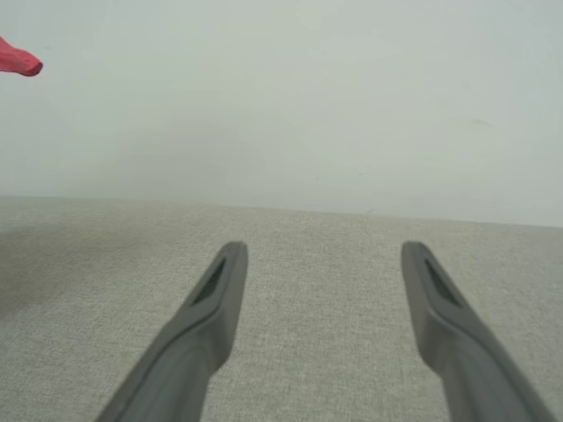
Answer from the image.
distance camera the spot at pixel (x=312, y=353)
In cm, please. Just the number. 24.6
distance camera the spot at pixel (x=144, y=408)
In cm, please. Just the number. 6.5
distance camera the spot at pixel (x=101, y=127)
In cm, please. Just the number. 67.5
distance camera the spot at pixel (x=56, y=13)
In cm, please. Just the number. 60.9
